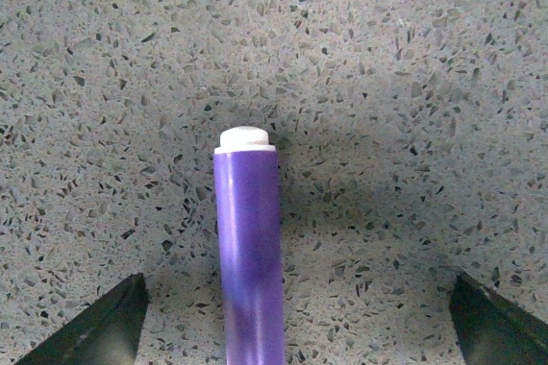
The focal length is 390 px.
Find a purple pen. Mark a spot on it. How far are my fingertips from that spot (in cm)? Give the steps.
Where the fingertips would meet: pixel (292, 291), depth ≈ 10.2 cm
Purple pen: pixel (245, 158), depth ≈ 8.6 cm
Ahead = object depth − fingertip depth = 8.6 − 10.2 = -1.6 cm
Right of the fingertips ≈ -1.2 cm
Down from the fingertips ≈ -3.3 cm
Total distance = √(ahead² + right² + down²) = √((-1.6)² + (-1.2)² + (-3.3)²) = 3.9 cm
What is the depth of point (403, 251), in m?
0.103
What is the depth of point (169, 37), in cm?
9.9
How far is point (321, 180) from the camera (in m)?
0.101
